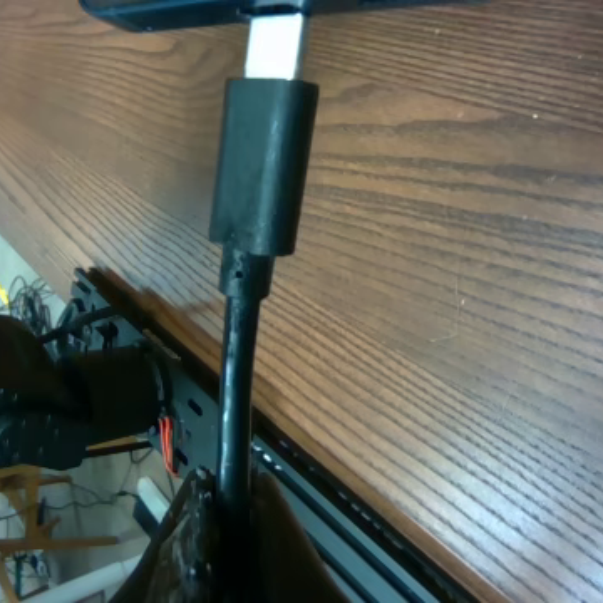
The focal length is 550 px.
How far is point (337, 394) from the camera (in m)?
0.304
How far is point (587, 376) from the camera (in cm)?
21.2
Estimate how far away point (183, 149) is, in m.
0.395
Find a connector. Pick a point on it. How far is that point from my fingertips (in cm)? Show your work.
Where the fingertips would meet: at (243, 498), depth ~ 9.5 cm
Connector: at (263, 159), depth ~ 7.4 cm
Forward = object depth - fingertip depth = 7.4 - 9.5 = -2.1 cm
Right of the fingertips ~ 0.3 cm
Down from the fingertips ~ -5.4 cm
Straight-line distance = sqrt(forward**2 + right**2 + down**2) = sqrt((-2.1)**2 + 0.3**2 + (-5.4)**2) = 5.8 cm
